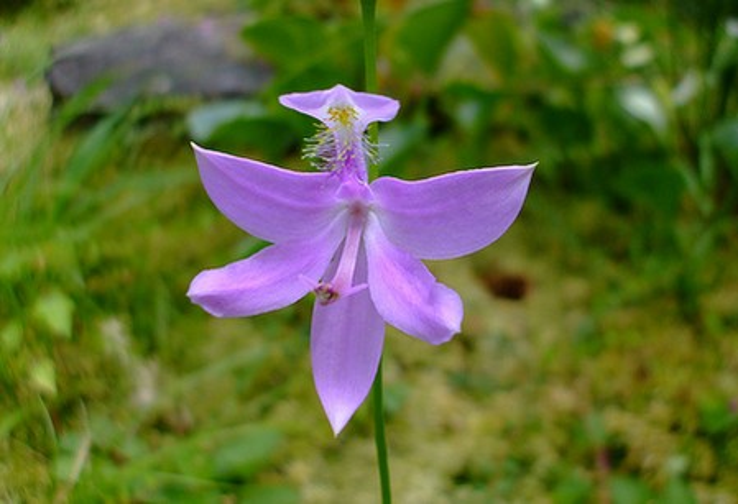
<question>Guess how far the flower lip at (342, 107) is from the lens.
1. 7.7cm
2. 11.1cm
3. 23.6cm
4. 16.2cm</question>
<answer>4.</answer>
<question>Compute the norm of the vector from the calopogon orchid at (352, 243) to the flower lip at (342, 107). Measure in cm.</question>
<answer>1.7cm</answer>
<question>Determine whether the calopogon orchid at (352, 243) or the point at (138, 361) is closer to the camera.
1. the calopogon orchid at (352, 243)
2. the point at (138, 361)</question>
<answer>1.</answer>
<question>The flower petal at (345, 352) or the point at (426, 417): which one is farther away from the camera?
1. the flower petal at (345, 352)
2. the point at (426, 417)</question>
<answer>2.</answer>
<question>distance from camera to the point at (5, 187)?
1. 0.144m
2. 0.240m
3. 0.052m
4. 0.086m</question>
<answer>2.</answer>
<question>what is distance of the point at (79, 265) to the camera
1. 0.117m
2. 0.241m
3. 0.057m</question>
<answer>2.</answer>
